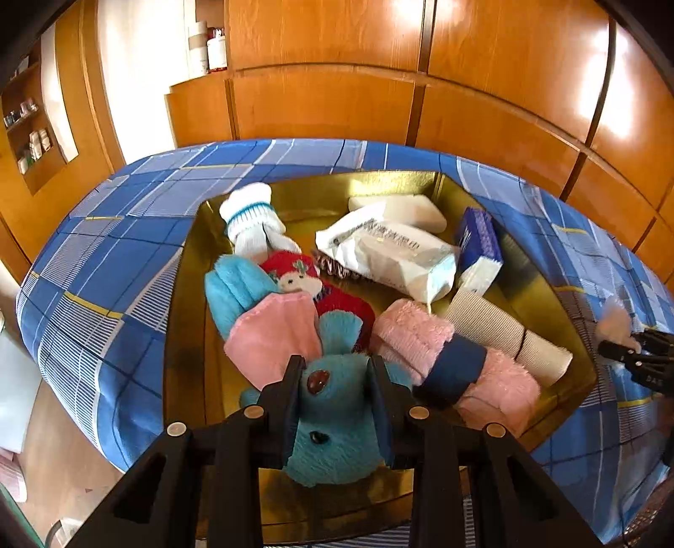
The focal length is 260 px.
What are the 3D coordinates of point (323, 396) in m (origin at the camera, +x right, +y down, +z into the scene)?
(-0.004, 0.039, 0.094)

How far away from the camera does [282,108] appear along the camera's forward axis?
0.42 metres

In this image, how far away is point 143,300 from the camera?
20.2 cm

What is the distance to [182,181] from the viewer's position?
35.6 cm

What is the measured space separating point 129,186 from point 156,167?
75 mm

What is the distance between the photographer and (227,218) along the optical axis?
20.9cm

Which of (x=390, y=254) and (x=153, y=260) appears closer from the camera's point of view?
(x=390, y=254)

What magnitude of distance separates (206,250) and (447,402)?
0.24 metres

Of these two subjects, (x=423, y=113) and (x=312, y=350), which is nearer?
(x=312, y=350)

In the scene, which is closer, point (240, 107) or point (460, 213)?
point (460, 213)

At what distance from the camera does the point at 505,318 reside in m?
0.15

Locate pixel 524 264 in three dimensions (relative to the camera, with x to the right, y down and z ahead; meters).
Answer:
(0.165, -0.027, 0.181)

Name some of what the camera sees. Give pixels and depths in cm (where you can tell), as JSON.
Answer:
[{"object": "turquoise plush toy", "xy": [333, 426], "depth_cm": 9.4}, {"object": "beige bandage roll", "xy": [506, 337], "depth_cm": 15.0}, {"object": "gold-lined box", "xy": [181, 304], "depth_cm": 15.8}, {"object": "navy band", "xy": [447, 350]}, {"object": "white sock", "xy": [253, 219], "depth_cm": 20.2}, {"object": "blue tissue box", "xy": [480, 245], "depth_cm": 17.8}]

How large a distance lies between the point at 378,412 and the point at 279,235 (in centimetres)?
16.4

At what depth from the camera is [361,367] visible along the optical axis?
0.362 feet

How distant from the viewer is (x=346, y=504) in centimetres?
11.7

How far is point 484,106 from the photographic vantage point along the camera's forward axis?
1.056ft

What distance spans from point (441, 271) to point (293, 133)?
0.46 metres
